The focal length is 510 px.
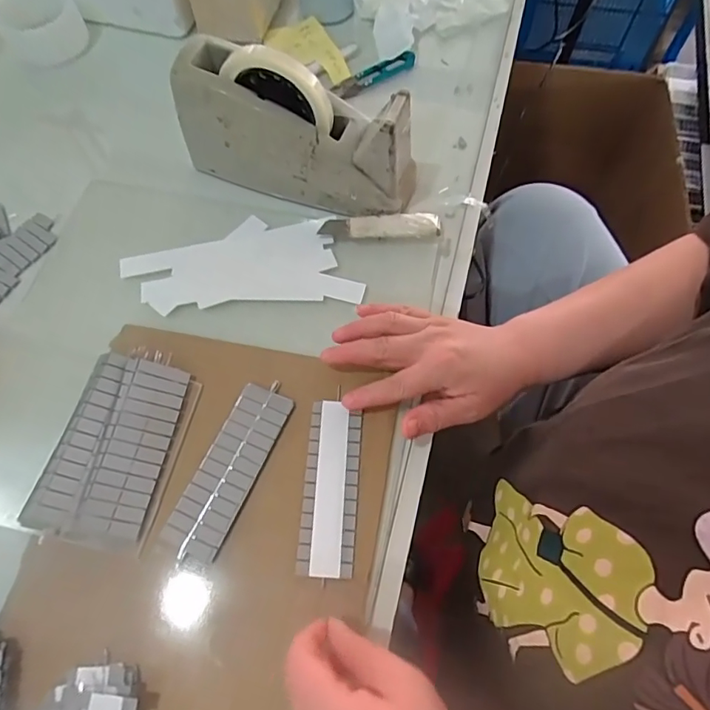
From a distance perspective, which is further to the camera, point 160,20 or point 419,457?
point 160,20

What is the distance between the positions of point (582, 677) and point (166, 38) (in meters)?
0.708

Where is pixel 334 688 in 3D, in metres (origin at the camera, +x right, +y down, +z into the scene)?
(-0.011, 0.177, 0.270)

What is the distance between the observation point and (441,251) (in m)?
0.469

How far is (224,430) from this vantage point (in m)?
0.388

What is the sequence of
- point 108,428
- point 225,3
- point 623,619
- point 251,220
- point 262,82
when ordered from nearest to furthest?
point 623,619 < point 108,428 < point 262,82 < point 251,220 < point 225,3

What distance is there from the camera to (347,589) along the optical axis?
1.139 ft

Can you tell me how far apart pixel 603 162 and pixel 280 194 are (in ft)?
3.085

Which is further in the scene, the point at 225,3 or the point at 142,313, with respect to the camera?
the point at 225,3

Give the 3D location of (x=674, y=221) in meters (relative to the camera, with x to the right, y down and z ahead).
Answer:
(0.778, -0.325, 1.239)

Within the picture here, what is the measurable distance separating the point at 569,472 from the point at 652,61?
1.679 meters

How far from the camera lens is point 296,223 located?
474 millimetres

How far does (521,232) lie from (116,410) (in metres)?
0.434

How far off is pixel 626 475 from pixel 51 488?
14.13 inches

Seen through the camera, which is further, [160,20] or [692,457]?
[160,20]

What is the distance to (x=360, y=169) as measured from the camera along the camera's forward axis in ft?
1.460

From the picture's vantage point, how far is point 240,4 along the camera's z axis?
54.0 centimetres

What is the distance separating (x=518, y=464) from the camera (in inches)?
14.27

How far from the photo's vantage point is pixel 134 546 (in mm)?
353

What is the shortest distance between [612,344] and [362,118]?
0.947ft

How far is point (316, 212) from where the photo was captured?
0.484 meters

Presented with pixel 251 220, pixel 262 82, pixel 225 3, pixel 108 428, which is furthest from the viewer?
pixel 225 3

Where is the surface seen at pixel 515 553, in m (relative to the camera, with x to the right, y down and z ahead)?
(0.103, 0.127, 0.326)
